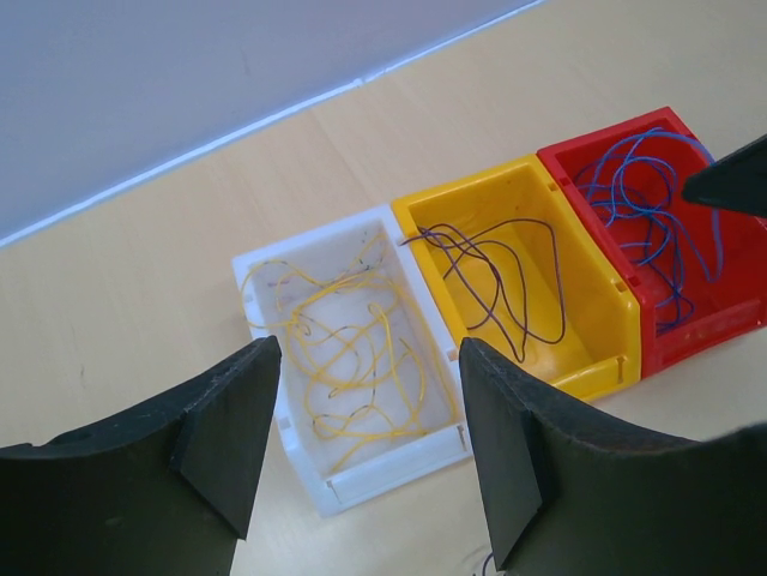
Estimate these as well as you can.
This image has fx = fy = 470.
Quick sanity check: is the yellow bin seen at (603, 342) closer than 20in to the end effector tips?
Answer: yes
